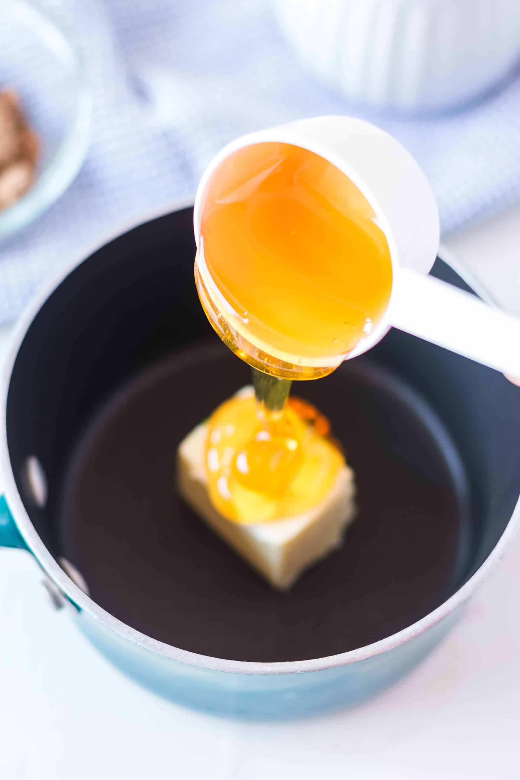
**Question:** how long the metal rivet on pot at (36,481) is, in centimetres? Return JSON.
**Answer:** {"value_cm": 1.6}

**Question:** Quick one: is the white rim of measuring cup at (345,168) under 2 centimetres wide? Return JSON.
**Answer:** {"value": false}

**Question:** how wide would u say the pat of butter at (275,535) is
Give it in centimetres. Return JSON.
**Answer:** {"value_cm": 4.1}

